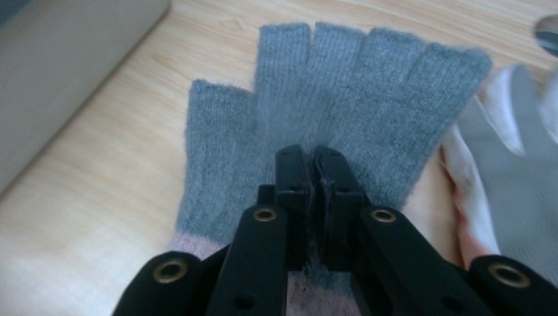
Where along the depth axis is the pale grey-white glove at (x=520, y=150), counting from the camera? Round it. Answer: 6 inches, roughly.
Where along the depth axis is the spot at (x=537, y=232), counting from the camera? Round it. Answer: 5 inches, roughly.
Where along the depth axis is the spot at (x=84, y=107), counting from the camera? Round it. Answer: 8 inches, roughly.
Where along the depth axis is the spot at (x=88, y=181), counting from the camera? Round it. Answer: 7 inches, roughly.
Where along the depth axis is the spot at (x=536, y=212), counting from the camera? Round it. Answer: 5 inches, roughly.
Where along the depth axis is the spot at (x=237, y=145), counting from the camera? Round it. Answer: 5 inches, roughly.
